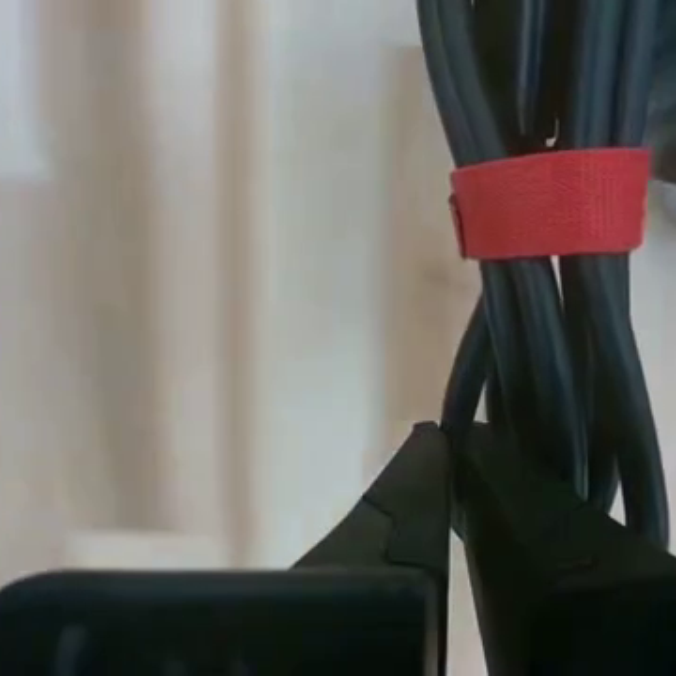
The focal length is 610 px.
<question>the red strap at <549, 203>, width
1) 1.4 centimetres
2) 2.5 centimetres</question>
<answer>1</answer>
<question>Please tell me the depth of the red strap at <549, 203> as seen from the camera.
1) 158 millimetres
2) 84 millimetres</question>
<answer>2</answer>
